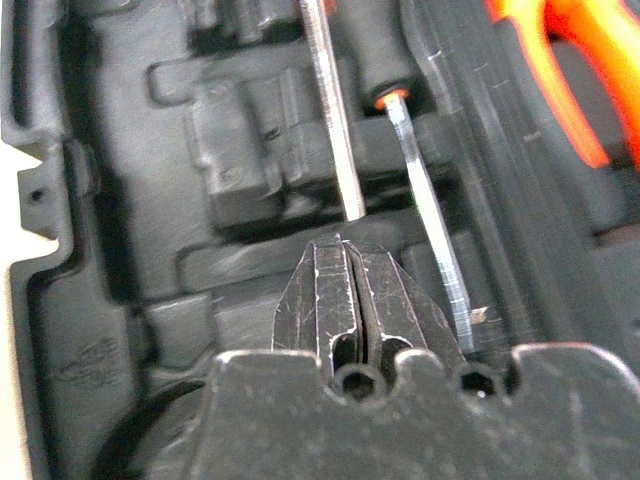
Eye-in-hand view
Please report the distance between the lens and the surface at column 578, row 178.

~11.9 cm

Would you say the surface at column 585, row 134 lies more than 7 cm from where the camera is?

Yes

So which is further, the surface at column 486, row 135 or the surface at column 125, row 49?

The surface at column 125, row 49

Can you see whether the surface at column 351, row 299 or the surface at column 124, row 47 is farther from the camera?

The surface at column 124, row 47

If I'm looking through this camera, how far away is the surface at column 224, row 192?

~11.4 cm

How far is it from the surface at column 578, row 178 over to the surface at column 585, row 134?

~1.8 cm

